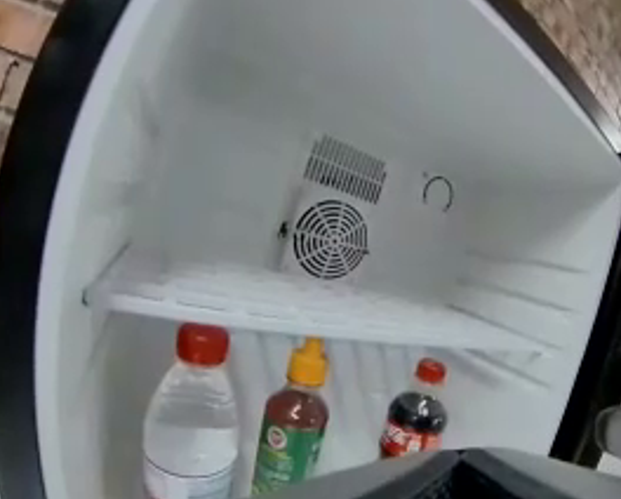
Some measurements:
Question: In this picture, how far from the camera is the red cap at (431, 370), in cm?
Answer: about 30.8 cm

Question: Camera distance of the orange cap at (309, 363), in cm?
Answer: about 28.5 cm

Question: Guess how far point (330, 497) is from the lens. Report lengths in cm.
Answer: about 7.5 cm

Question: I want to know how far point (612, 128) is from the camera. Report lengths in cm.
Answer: about 21.6 cm

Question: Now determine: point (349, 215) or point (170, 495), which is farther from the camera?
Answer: point (349, 215)

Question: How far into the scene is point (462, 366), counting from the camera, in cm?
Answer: about 37.8 cm

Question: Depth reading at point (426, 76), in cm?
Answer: about 24.2 cm

